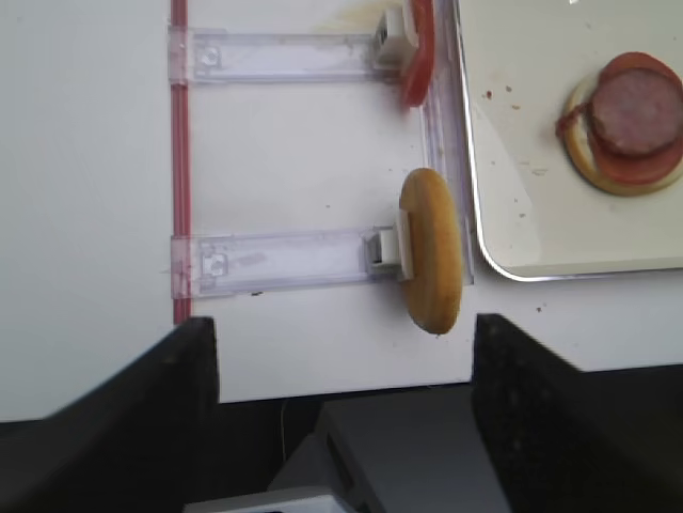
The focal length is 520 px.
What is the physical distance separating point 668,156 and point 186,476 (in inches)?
13.81

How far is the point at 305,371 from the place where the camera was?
32.4cm

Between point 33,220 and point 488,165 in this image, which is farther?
point 488,165

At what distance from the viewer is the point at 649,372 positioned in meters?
0.35

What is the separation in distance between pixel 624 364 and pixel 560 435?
317 mm

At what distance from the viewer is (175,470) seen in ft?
0.31

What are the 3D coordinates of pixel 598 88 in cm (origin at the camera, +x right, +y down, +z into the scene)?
(16.8, -9.4, 34.6)

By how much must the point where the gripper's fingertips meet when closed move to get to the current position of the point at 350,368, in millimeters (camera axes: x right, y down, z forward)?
(4, 57, 206)

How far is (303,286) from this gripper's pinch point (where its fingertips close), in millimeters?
212

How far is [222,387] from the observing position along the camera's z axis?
0.32 m

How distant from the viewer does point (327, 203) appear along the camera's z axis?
0.34 meters

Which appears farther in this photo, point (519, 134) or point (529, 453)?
point (519, 134)

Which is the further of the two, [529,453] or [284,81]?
[284,81]

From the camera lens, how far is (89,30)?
34.3 centimetres

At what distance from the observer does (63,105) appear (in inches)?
13.10

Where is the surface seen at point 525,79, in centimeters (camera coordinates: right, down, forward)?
(12.9, -10.8, 37.1)

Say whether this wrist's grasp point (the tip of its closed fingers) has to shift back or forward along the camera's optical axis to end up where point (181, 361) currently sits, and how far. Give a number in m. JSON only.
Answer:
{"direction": "back", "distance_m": 0.025}

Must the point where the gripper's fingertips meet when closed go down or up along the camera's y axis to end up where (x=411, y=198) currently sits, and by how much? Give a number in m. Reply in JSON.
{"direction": "up", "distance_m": 0.047}

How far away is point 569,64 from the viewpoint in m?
0.38

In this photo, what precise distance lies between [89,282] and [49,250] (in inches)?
1.20

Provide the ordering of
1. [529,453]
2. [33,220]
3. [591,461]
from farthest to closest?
[33,220] > [529,453] > [591,461]

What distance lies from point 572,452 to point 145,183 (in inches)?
12.08

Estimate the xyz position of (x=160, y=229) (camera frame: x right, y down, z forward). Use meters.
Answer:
(-0.113, -0.002, 0.327)

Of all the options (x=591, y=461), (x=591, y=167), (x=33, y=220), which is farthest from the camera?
(x=591, y=167)

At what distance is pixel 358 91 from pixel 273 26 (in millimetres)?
73

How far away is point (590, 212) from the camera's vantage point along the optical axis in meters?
0.36

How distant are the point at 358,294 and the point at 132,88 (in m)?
0.20
